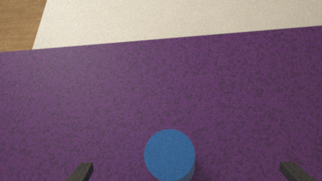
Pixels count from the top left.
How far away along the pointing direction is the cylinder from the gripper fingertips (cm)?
4 cm.
